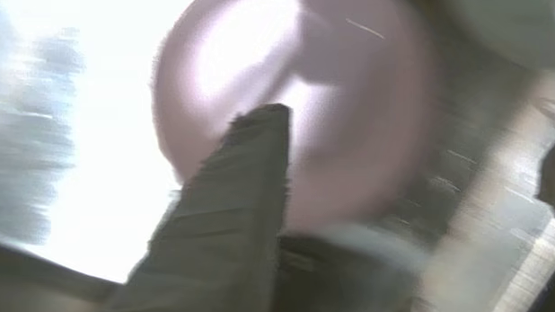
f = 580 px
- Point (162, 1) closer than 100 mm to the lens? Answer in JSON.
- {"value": false}
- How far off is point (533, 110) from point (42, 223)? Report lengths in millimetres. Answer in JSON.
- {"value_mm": 272}
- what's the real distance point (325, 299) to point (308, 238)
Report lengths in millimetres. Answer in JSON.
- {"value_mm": 44}
